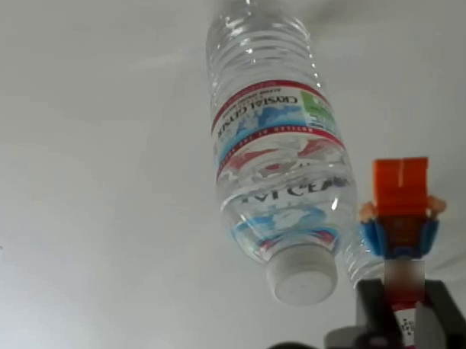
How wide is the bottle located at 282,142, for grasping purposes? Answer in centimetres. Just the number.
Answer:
5.8
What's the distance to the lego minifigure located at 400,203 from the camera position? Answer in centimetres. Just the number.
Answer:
16.3
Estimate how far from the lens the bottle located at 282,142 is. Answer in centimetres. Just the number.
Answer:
24.0
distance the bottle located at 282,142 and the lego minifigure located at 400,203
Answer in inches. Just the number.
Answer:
3.6
